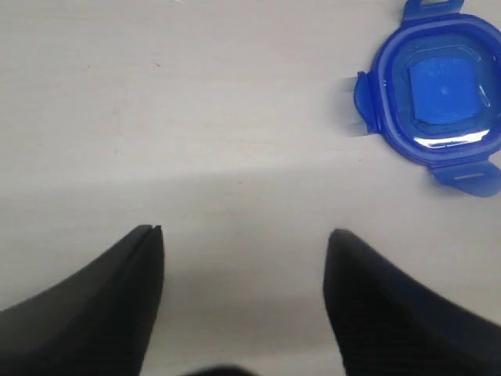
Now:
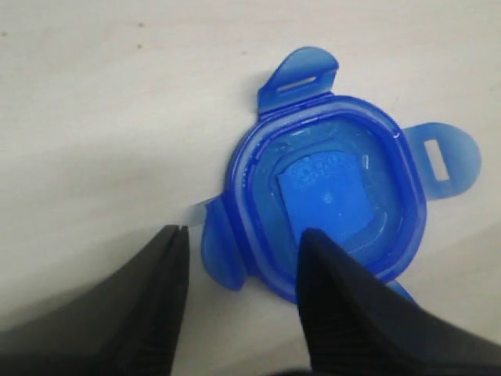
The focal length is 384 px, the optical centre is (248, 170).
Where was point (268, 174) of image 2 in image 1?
[403, 65]
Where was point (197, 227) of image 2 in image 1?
[347, 94]
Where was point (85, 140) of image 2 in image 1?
[286, 25]
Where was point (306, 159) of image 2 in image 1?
[432, 59]
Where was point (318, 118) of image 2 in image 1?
[447, 29]
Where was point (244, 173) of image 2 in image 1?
[386, 61]
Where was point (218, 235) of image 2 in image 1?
[362, 97]
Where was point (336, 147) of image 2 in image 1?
[457, 54]
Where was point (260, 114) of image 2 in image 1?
[403, 22]
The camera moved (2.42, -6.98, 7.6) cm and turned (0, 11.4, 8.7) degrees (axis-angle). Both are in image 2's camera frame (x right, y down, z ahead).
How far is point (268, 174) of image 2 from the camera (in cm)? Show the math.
Match in image 1: (403, 65)
Lens distortion: small
Without the rotation = (403, 65) rotated by (0, -11.4, -8.7) degrees = (304, 55)
Disparity in y = 55 - 174 = -119 px
Pixels from centre = 55 - 170 = -115 px
Depth = (focal length * move down - pixels from centre * move ahead) / disparity = (384 * (-6.98) - (-115) * 7.6) / (-119) = (-2680.32 - (-874)) / (-119) = -1806.32 / (-119) = 15.2 cm
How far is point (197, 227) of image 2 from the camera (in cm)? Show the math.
Match in image 1: (347, 94)
Lens distortion: small
Without the rotation = (347, 94) rotated by (0, -11.4, -8.7) degrees = (257, 88)
Disparity in y = 88 - 227 = -139 px
Pixels from centre = 88 - 170 = -82 px
Depth = (focal length * move down - pixels from centre * move ahead) / disparity = (384 * (-6.98) - (-82) * 7.6) / (-139) = (-2680.32 - (-623.2)) / (-139) = -2057.12 / (-139) = 14.8 cm
